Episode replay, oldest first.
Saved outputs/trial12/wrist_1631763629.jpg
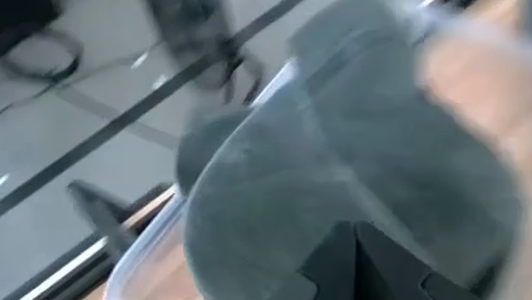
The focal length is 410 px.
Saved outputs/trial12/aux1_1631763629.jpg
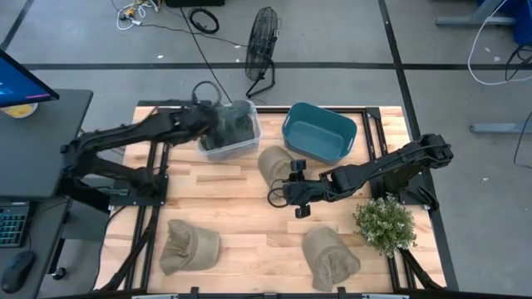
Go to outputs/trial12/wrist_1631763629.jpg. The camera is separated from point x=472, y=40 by 39.3 cm.
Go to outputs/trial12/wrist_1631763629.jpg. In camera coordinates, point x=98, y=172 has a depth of 154.9 cm.
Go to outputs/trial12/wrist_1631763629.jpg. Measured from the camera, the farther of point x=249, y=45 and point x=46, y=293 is point x=249, y=45.
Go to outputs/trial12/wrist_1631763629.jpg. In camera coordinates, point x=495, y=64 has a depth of 37.4 cm.
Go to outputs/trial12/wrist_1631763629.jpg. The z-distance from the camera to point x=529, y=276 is 28.1 cm.
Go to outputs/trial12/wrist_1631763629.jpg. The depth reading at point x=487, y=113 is 35.3 cm.
